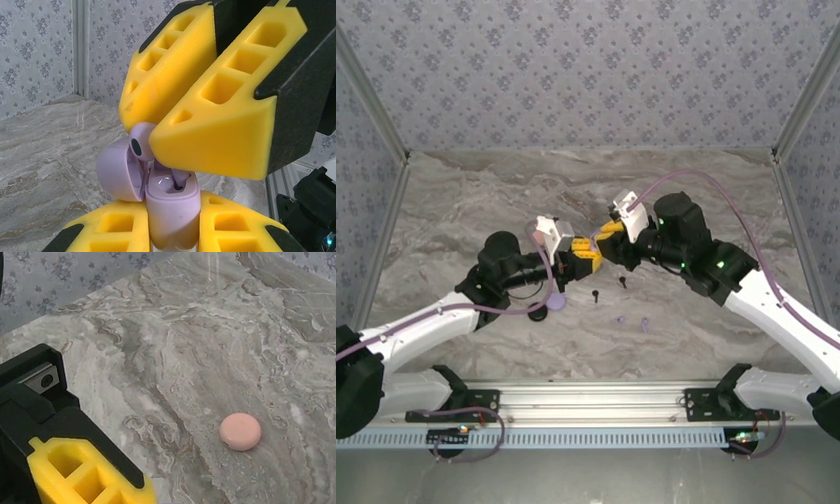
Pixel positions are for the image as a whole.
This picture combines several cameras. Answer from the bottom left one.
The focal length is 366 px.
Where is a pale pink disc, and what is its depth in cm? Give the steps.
Pixel: (239, 431)
Edges: (226, 417), (255, 446)
Size in pixels = sqrt((255 - 226)^2 + (446 - 417)^2) = 41 px
True size: about 5.0 cm
Distance = focal length * true size / size in pixels = 366 * 5.0 / 41 = 44.6 cm
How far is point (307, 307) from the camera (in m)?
0.598
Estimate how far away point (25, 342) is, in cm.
61.6
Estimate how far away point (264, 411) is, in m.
0.475
